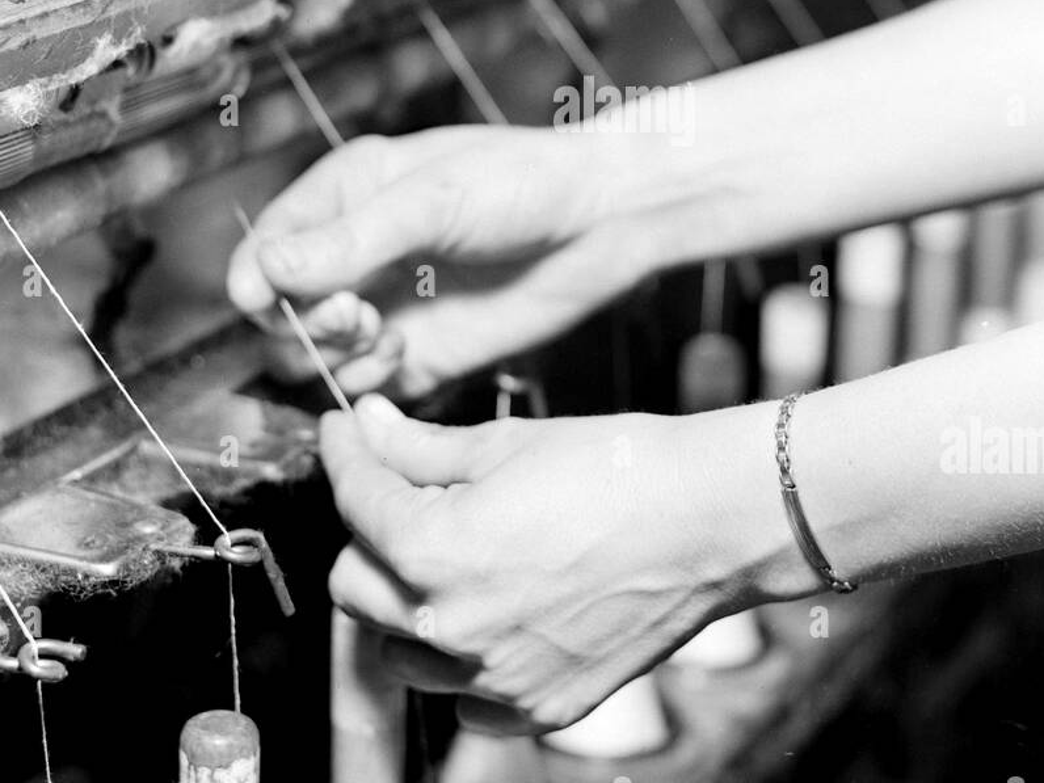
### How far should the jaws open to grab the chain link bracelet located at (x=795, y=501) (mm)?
5

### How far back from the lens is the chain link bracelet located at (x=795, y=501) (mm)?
1015

